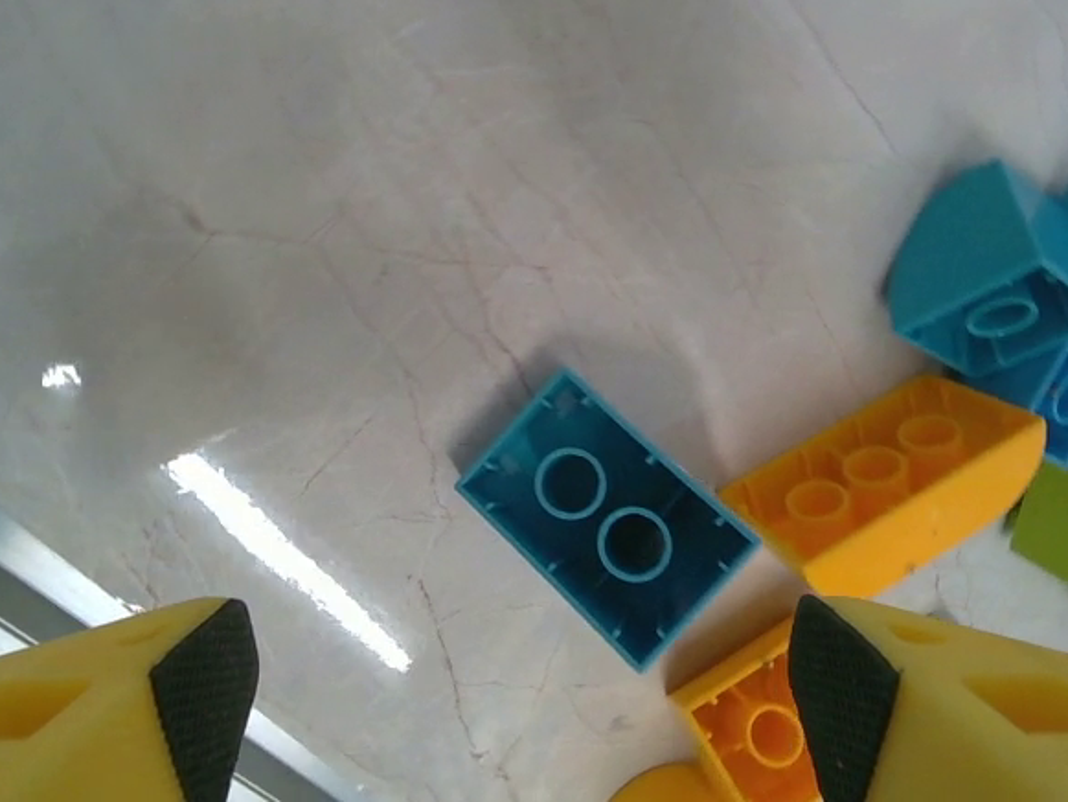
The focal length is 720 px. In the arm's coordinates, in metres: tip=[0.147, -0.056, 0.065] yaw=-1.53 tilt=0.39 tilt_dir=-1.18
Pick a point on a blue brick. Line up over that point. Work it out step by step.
Blue brick: at (627, 536)
Spot straight below the gripper: (420, 462)
Error right in the picture ≈ 0.034 m
Error up in the picture ≈ -0.010 m
Picture right, in the arm's axes = (cos(yaw), sin(yaw)) = (cos(-1.53), sin(-1.53)) = (0.041, -0.999)
Picture up, in the arm's axes = (-sin(yaw), cos(yaw)) = (0.999, 0.041)
Move = error right × picture right + error up × picture up = 0.034 × (0.041, -0.999) + (-0.010) × (0.999, 0.041) = (-0.009, -0.034) m
New position = tip + move = (0.147, -0.056) + (-0.009, -0.034) = (0.138, -0.090) m
Distance to move = √((-0.009)² + (-0.034)²) = 0.035 m
Lined up to begin with (within 0.02 m)? 0.035 ≥ 0.02, so no
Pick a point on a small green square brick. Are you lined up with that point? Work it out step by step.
Small green square brick: at (1065, 530)
Spot straight below the gripper: (420, 462)
Error right in the picture ≈ 0.169 m
Error up in the picture ≈ -0.042 m
Picture right, in the arm's axes = (cos(yaw), sin(yaw)) = (cos(-1.53), sin(-1.53)) = (0.041, -0.999)
Picture up, in the arm's axes = (-sin(yaw), cos(yaw)) = (0.999, 0.041)
Move = error right × picture right + error up × picture up = 0.169 × (0.041, -0.999) + (-0.042) × (0.999, 0.041) = (-0.035, -0.171) m
New position = tip + move = (0.147, -0.056) + (-0.035, -0.171) = (0.112, -0.227) m
Distance to move = √((-0.035)² + (-0.171)²) = 0.175 m
Lined up (within 0.02 m)? 0.175 ≥ 0.02, so no
